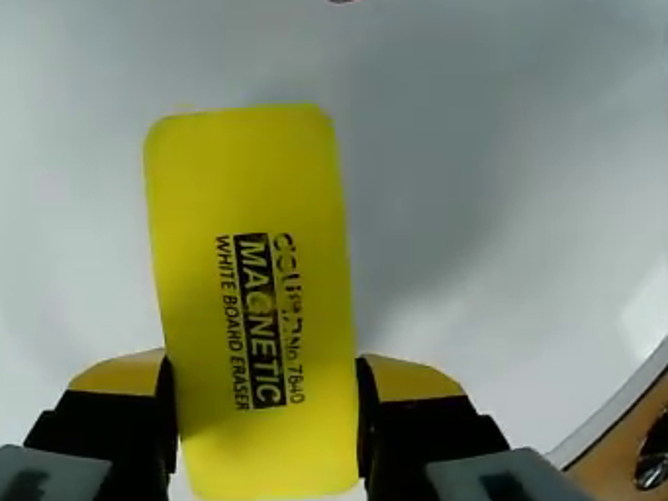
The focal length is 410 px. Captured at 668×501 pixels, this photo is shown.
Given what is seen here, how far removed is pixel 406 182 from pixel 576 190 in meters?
0.09

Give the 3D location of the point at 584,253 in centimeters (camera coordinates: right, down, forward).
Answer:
(12.4, 0.7, 17.7)

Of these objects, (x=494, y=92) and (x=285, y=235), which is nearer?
(x=285, y=235)

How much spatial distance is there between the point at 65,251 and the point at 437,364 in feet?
0.59

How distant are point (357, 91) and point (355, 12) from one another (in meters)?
0.04

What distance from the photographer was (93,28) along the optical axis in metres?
0.17

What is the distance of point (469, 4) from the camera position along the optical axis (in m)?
0.17

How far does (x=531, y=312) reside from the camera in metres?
0.18

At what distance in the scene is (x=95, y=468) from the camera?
5.6 centimetres

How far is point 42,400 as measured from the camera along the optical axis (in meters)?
0.17

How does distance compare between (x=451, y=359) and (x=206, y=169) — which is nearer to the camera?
(x=206, y=169)

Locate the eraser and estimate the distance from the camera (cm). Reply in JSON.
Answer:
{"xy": [247, 269], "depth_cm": 9.4}

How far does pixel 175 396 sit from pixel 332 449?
0.136ft

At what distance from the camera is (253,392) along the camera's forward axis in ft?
0.31

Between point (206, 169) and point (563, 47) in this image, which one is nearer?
point (206, 169)

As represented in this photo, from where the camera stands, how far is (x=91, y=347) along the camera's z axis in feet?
0.55

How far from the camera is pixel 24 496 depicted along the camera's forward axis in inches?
1.73

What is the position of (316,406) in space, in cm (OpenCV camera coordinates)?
(-0.3, 3.9, 9.7)
